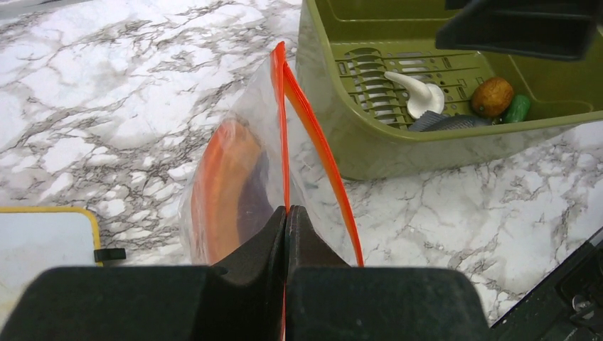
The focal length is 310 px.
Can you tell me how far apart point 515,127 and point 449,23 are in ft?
0.538

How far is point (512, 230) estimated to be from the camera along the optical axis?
448 mm

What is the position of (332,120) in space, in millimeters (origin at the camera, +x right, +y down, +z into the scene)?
(30, -58, 330)

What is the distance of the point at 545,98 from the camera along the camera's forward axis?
0.459m

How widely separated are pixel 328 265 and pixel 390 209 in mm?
366

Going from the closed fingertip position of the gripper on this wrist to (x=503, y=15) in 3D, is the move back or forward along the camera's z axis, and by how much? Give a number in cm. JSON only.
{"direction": "forward", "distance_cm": 2.6}

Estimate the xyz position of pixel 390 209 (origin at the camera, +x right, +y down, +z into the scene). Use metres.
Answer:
(0.120, 0.049, 0.427)

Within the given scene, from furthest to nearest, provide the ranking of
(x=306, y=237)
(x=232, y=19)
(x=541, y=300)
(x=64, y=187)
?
(x=232, y=19)
(x=541, y=300)
(x=64, y=187)
(x=306, y=237)

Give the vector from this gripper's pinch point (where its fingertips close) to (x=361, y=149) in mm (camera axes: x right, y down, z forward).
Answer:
(67, -45, 176)

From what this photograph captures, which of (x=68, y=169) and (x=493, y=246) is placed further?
(x=493, y=246)

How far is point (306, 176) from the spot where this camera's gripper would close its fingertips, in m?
0.276

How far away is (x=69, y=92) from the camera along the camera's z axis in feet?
1.358

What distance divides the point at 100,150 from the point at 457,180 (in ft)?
1.641

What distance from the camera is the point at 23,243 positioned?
27.6 centimetres

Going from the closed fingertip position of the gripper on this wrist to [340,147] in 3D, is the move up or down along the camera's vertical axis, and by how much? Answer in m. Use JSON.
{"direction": "up", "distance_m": 0.049}

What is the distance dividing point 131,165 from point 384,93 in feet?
1.233

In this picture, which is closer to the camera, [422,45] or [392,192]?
[392,192]

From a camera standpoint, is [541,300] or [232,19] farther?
[232,19]

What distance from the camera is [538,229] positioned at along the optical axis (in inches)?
17.93

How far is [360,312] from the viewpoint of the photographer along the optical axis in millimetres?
32

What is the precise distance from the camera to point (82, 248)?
0.310 metres

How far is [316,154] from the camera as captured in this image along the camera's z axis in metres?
0.439

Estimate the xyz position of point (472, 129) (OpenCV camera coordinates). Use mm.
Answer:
(159, -42, 289)

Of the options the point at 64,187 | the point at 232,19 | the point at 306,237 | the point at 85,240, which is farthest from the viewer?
the point at 232,19

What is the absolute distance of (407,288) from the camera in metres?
0.033

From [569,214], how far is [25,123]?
2.570 ft

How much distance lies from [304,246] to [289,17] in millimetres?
535
